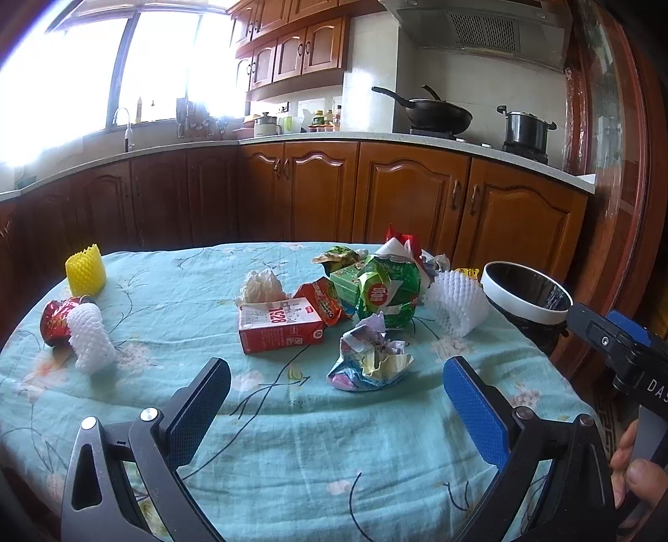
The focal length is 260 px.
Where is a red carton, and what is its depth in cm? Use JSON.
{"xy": [279, 329], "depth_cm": 27.0}
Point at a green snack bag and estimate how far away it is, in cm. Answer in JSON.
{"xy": [388, 292], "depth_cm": 32.3}
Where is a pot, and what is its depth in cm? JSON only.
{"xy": [524, 129], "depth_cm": 72.3}
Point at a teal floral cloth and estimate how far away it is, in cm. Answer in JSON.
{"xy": [292, 437], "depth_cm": 18.4}
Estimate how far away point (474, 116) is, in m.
1.071
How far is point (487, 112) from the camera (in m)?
1.015
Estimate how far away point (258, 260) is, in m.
0.504
